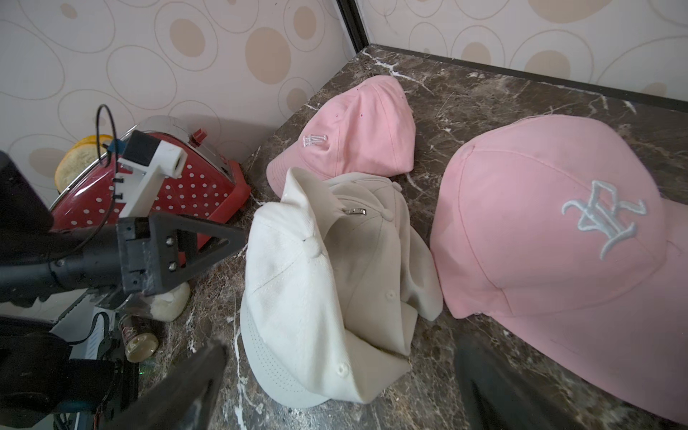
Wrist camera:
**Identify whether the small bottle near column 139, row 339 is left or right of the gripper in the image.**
Left

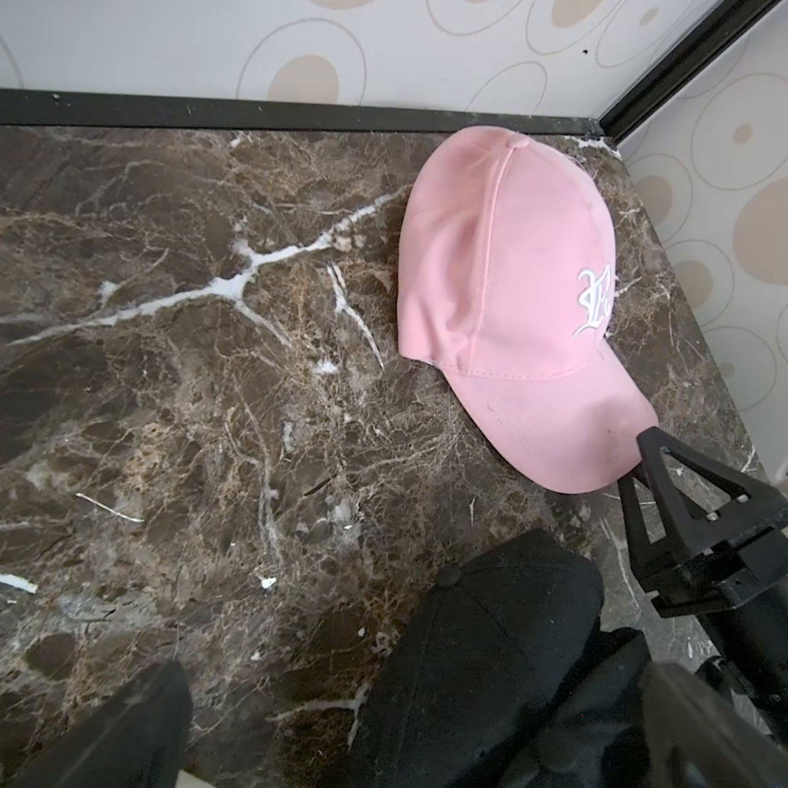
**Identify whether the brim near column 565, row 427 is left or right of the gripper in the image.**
Right

